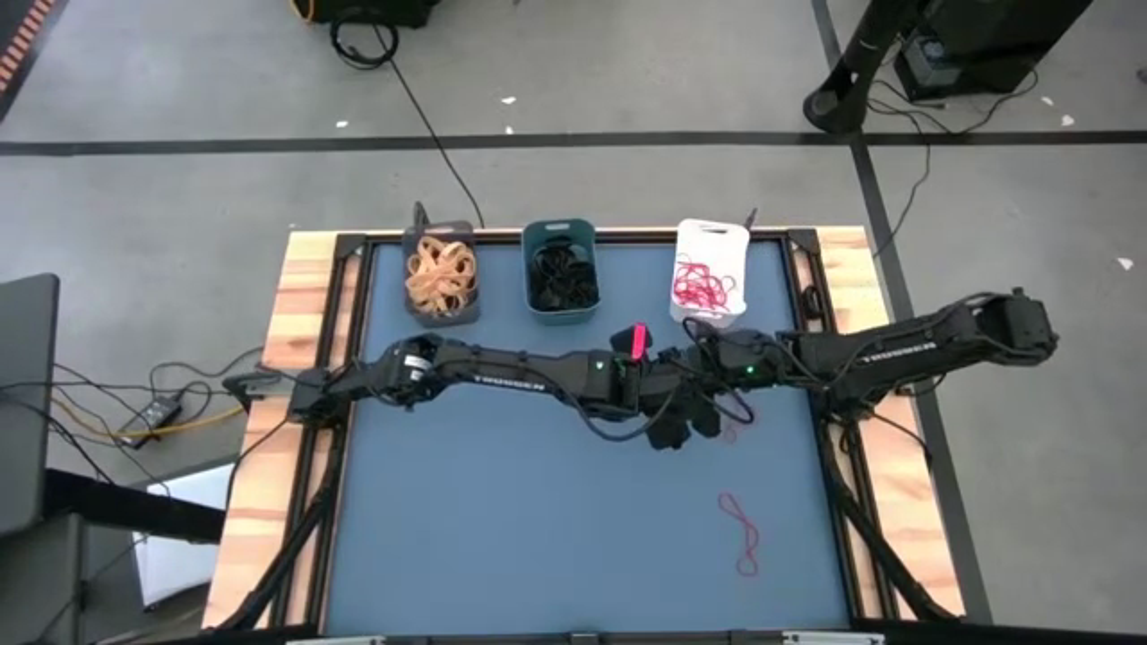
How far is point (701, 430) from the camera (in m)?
0.882
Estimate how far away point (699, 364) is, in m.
0.848
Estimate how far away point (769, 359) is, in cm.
80.3
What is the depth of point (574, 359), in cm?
71.9
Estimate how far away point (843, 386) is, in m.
0.912
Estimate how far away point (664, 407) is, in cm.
72.3
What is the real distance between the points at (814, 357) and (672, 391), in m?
0.245
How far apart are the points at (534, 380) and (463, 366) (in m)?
0.090
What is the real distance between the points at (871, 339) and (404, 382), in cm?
62.6
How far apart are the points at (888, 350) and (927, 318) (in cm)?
6.2
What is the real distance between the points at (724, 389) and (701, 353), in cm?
8.2
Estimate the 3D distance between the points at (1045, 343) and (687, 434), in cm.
45.4
